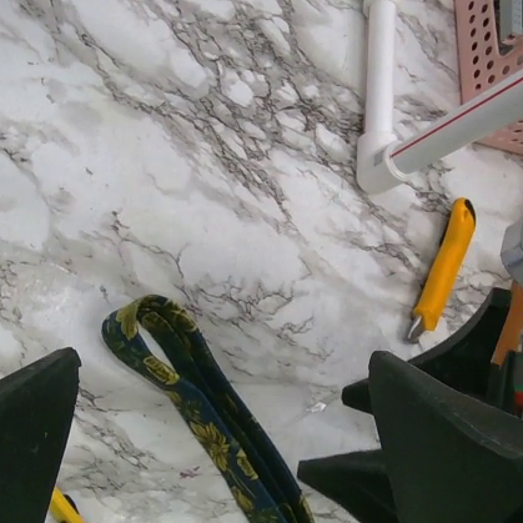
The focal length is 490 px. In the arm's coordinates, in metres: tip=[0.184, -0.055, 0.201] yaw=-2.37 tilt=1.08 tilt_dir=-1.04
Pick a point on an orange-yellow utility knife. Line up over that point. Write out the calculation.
Orange-yellow utility knife: pixel (461, 226)
Where the gripper would land: (115, 370)
Offset right in the image ~ 0.296 m
Offset up in the image ~ 0.129 m
Image right, in the arm's axes = (cos(yaw), sin(yaw)) = (cos(-2.37), sin(-2.37)) = (-0.717, -0.697)
Image up, in the arm's axes = (-sin(yaw), cos(yaw)) = (0.697, -0.717)
Move = offset right * image right + offset up * image up = 0.296 * (-0.717, -0.697) + 0.129 * (0.697, -0.717) = (-0.122, -0.299) m
New position = tip + move = (0.184, -0.055) + (-0.122, -0.299) = (0.062, -0.354) m
Length of the move = sqrt((-0.122)**2 + (-0.299)**2) = 0.323 m
Lined up before moving (within 0.02 m)? 0.323 >= 0.02, so no
